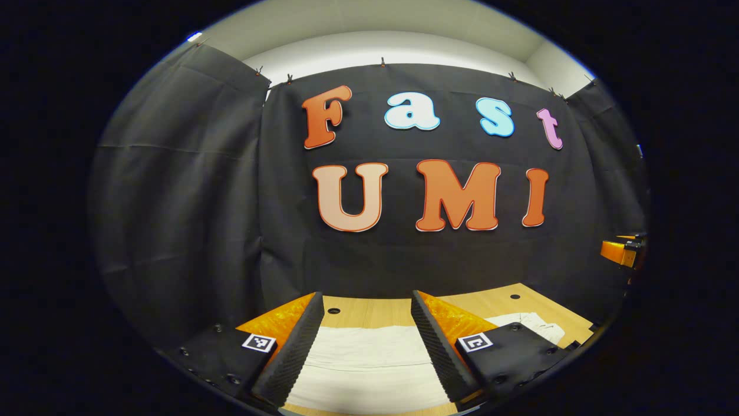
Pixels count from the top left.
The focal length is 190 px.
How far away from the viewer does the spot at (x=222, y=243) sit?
about 0.589 m
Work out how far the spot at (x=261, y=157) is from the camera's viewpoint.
about 0.769 m
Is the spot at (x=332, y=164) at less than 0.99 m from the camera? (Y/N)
Y
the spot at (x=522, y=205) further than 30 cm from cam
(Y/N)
Y
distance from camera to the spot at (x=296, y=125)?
about 0.818 m
